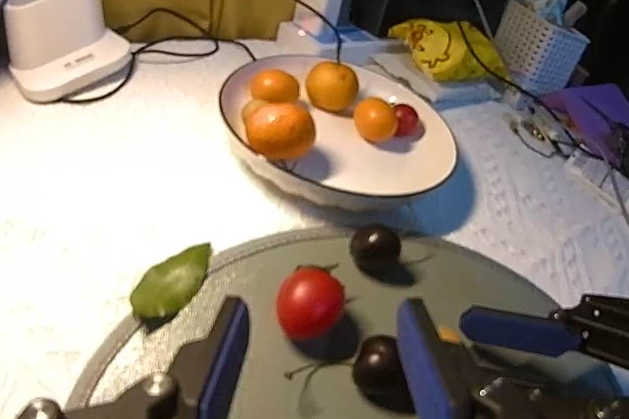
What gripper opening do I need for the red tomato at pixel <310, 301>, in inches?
1.3 in
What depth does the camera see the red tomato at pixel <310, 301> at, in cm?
17.0 cm
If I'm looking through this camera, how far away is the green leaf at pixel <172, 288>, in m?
0.183 m
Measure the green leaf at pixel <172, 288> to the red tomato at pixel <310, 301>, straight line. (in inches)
2.7 in
